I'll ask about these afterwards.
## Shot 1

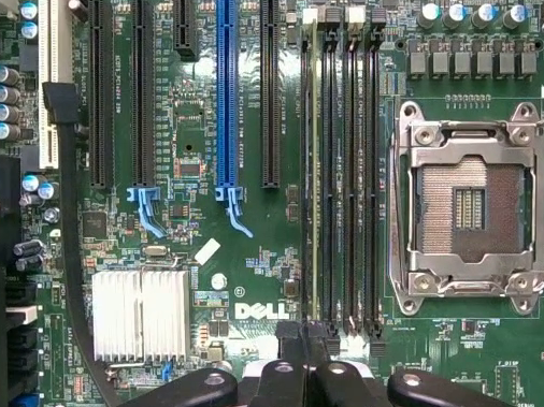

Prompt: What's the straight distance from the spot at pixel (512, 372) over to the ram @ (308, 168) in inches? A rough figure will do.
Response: 6

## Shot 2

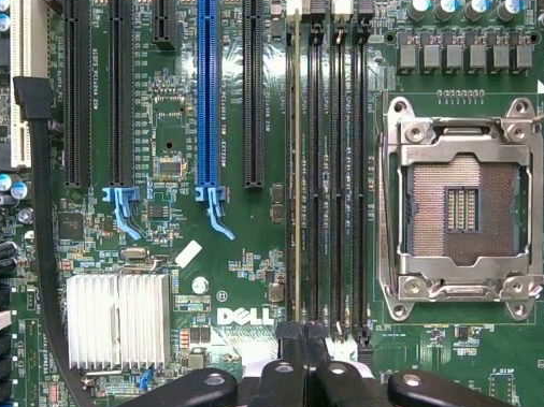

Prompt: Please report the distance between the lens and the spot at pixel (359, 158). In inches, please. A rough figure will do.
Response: 8

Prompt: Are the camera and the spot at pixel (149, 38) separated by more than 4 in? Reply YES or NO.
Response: YES

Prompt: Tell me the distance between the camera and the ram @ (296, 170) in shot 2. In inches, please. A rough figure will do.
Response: 7

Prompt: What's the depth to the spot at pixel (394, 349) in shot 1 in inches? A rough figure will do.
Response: 8

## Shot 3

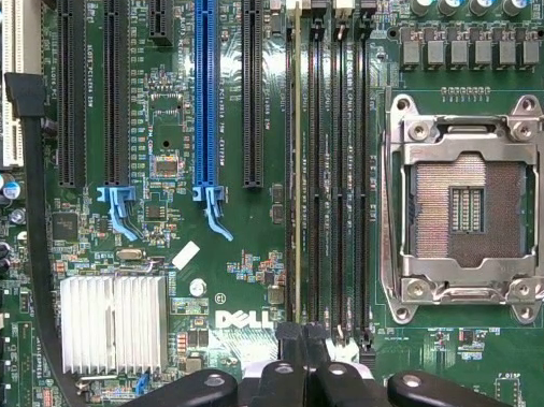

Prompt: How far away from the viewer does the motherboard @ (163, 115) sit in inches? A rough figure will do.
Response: 8

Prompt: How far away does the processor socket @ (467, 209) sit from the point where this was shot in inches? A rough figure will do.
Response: 7

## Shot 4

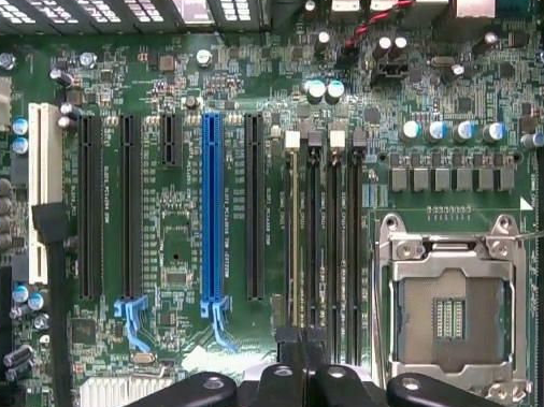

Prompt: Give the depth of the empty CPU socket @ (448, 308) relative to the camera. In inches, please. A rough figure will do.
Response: 8

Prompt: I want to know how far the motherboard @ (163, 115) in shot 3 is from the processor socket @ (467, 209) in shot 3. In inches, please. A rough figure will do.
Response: 6

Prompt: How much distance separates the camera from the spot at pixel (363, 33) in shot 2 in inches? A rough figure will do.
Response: 7

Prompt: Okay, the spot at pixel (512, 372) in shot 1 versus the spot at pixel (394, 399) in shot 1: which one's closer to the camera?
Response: spot at pixel (394, 399) in shot 1

